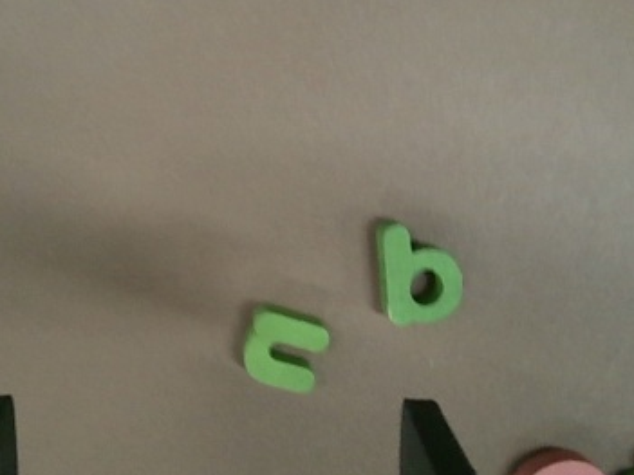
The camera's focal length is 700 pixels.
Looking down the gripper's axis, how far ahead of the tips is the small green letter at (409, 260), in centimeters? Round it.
The small green letter at (409, 260): 5 cm.
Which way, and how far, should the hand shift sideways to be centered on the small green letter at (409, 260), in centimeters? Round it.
Best guess: 6 cm to the right.
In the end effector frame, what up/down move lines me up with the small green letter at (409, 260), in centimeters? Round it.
Nudge it 3 cm up.
